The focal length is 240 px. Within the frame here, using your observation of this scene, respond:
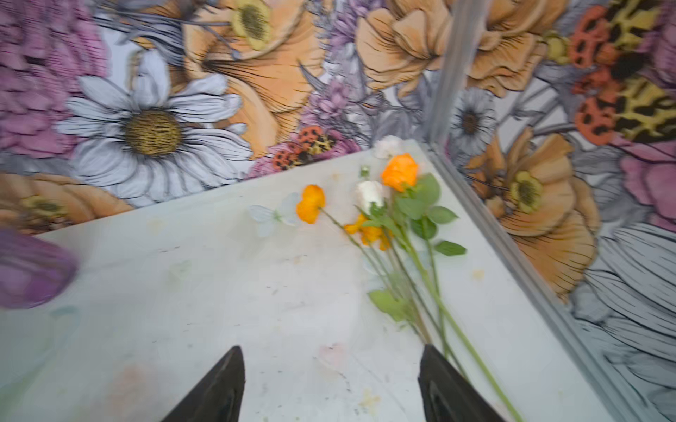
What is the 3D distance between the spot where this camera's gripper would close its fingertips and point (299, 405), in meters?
0.256

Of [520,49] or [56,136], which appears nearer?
[520,49]

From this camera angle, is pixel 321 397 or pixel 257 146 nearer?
pixel 321 397

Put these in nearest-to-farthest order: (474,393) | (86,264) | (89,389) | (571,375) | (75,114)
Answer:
(474,393)
(571,375)
(89,389)
(75,114)
(86,264)

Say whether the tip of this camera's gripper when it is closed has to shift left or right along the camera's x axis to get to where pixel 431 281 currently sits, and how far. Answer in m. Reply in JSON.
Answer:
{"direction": "right", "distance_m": 0.154}

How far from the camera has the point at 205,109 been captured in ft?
1.376

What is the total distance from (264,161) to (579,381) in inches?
23.34

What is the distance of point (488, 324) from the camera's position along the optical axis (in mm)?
320

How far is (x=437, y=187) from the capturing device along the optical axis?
0.412m

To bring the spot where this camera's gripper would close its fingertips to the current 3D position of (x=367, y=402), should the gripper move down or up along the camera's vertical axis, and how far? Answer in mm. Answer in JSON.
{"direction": "down", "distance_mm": 152}

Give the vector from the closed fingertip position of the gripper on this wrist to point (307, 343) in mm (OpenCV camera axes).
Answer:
(-32, 106, 234)

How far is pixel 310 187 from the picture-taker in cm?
38.6

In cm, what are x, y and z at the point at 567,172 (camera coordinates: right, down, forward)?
(31.9, -6.5, 31.9)

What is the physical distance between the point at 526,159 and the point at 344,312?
360mm

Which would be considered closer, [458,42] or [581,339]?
[581,339]

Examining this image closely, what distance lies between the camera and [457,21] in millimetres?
405

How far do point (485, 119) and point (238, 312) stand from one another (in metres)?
0.526

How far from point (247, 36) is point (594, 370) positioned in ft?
2.125

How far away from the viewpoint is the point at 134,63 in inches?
13.83

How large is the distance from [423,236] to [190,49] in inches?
17.79

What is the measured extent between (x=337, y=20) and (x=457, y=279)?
0.420 m

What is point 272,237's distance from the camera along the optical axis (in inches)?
17.00

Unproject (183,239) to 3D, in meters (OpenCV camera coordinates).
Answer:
(-0.280, 0.029, 0.450)

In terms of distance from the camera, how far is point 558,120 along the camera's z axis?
315mm

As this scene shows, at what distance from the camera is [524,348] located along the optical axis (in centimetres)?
30.1

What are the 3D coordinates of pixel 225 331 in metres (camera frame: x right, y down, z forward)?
(-0.155, 0.148, 0.348)

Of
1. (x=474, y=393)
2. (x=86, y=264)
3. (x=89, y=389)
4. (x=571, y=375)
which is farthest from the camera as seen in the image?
(x=86, y=264)
